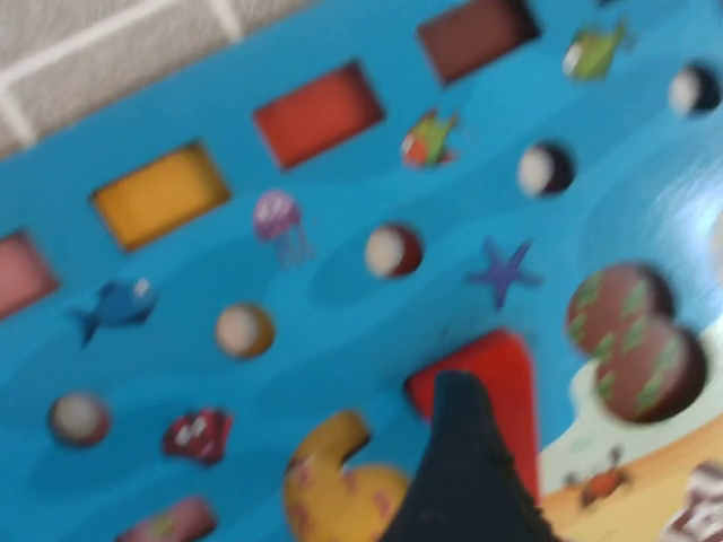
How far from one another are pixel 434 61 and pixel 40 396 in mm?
104

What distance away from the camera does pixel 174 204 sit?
137 millimetres

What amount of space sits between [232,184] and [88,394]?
0.167 ft

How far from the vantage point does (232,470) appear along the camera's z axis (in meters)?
0.144

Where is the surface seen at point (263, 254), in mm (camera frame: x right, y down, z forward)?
(-20, -5, 138)

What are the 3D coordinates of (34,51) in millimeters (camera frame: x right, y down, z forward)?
(-64, -44, 134)

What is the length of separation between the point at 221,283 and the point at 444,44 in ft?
0.219

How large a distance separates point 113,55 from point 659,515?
0.154 m

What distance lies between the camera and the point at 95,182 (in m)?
0.133

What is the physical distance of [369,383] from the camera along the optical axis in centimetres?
14.4

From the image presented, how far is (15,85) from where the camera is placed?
13.4cm

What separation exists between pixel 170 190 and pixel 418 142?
51 mm

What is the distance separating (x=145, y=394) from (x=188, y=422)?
10 mm

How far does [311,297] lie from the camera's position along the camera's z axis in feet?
0.462

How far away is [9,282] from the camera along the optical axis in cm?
13.5

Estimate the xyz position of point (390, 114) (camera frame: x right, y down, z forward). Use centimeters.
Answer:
(0.5, -3.3, 13.9)

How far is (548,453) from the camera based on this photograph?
0.500ft

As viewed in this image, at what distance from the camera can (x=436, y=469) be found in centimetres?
8.0
